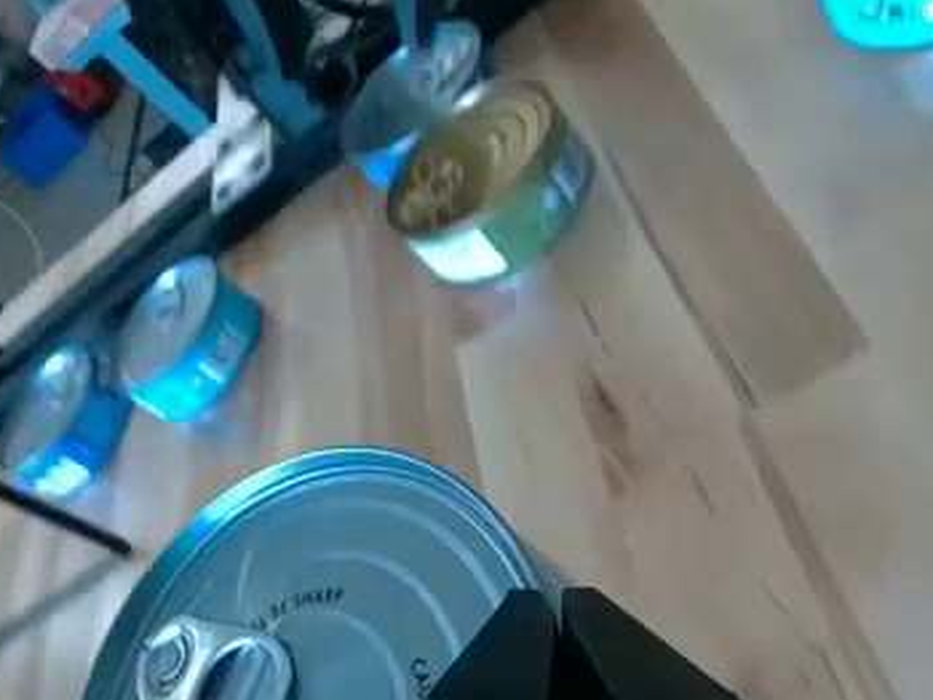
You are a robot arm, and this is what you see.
[request] With the green-labelled can at (493,177) as the fixed target, is the lid at (167,316) moved down or up in the image?
Options: up | down
[reply] up
[request] Say right or left: which way should the lid at (167,316) move to be centred horizontally in this photo?
Options: left | right
[reply] right
[request] Does the green-labelled can at (493,177) span less than 0.03 meters in width?
Options: Yes | No
[reply] No
[request] Relative to the green-labelled can at (493,177), tell me if the lid at (167,316) is right or left in the image.
Options: left | right
[reply] left
